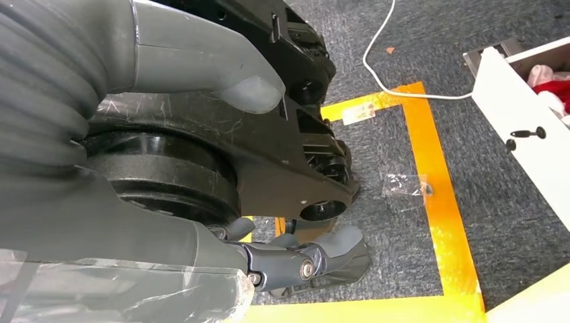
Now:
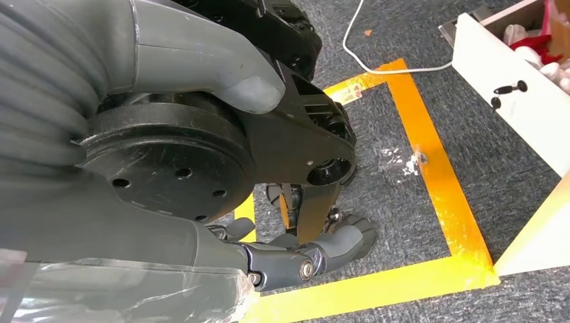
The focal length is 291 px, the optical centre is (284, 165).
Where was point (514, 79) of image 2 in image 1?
[533, 124]
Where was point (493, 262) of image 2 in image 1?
[485, 309]
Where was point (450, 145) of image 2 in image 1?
[458, 180]
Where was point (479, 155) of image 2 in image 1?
[487, 195]
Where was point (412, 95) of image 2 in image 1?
[426, 122]
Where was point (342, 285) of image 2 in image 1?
[329, 307]
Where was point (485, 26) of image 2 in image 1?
[510, 63]
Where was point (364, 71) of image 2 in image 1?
[381, 90]
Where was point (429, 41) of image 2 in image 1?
[452, 67]
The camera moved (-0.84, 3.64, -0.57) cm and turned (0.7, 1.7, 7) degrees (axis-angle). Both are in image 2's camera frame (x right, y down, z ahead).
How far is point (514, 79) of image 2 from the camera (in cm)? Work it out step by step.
Match in image 1: (533, 124)
Lens distortion: small
Without the rotation = (533, 124) rotated by (-0.7, -1.7, -7) degrees = (512, 100)
Shift in y = 100 - 79 = 21 px
Pixels from centre = 100 - 165 = -65 px
Depth = (focal length × move down - pixels from centre × move ahead) / shift = (291 × 3.64 - (-65) × (-0.57)) / 21 = (1059.24 - 37.05) / 21 = 1022.19 / 21 = 48.7 cm
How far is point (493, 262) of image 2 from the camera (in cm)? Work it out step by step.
Match in image 1: (485, 309)
Lens distortion: small
Without the rotation = (485, 309) rotated by (-0.7, -1.7, -7) degrees = (489, 286)
Shift in y = 286 - 262 = 24 px
Pixels from centre = 286 - 165 = 121 px
Depth = (focal length × move down - pixels from centre × move ahead) / shift = (291 × 3.64 - 121 × (-0.57)) / 24 = (1059.24 - (-68.97)) / 24 = 1128.21 / 24 = 47.0 cm
